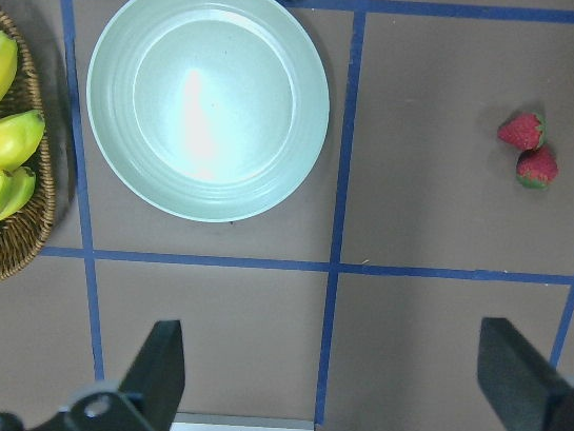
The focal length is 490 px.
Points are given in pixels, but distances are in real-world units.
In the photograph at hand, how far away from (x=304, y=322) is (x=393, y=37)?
0.925ft

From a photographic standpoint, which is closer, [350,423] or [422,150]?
[422,150]

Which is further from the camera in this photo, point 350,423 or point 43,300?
point 350,423

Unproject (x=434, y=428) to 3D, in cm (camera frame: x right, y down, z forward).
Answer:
(16.4, 23.6, 54.6)

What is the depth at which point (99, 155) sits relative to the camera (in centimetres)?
44.1

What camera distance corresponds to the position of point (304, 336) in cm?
50.6

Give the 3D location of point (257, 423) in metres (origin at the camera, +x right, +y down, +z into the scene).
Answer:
(-0.032, 0.226, 0.540)

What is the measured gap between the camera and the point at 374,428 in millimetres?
548

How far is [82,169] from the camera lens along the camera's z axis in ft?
1.465

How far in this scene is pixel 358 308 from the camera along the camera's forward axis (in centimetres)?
49.2

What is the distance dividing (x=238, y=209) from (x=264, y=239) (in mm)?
49

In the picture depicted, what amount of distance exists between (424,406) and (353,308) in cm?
14.8

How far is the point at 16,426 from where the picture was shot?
96mm

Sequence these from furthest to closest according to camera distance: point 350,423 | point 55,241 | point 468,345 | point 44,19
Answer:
1. point 350,423
2. point 468,345
3. point 55,241
4. point 44,19

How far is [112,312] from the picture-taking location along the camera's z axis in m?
0.501

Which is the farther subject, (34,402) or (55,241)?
(34,402)

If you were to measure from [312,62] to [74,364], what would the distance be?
1.297 ft

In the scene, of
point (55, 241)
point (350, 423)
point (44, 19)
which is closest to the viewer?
point (44, 19)

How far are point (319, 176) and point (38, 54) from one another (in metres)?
0.259

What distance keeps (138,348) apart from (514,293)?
385 mm

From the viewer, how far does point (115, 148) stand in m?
0.416

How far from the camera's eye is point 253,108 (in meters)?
0.417

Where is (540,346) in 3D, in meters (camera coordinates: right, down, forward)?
(0.261, 0.135, 0.504)
